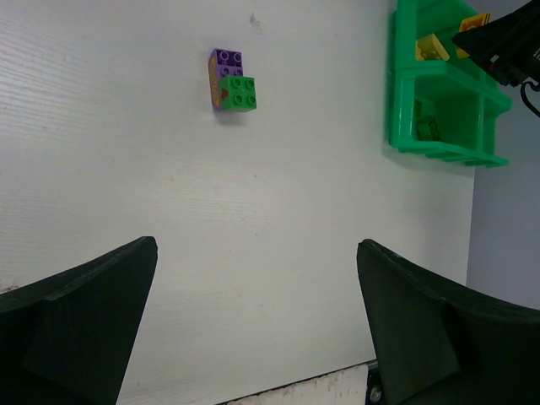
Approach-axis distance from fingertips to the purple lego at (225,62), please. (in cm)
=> about 24.7 cm
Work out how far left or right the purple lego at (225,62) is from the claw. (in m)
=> 0.038 m to the left
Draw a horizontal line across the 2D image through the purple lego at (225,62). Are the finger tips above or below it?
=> below
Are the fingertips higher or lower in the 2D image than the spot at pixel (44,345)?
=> higher
